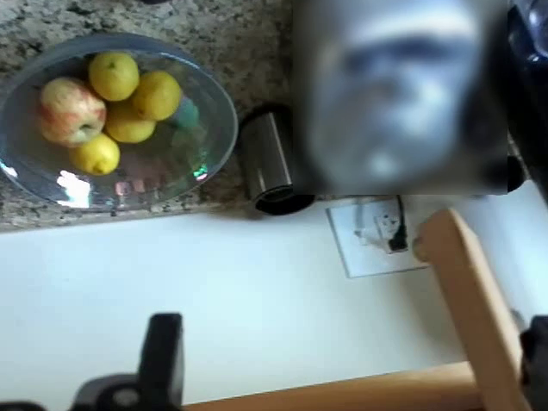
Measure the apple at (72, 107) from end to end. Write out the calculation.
Actual size ≈ 8.2 cm
Edges: (72, 78), (72, 146)
Size in pixels = 146 − 78 = 68 px
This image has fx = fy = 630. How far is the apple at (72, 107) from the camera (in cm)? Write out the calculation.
Depth = focal length × actual size / size in pixels = 630 × 8.2 / 68 = 76.0 cm
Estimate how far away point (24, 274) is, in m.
0.893
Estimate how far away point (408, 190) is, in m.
0.999
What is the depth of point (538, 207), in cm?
102.7
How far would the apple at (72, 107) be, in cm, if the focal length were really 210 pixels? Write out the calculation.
Depth = focal length × actual size / size in pixels = 210 × 8.2 / 68 = 25.3 cm
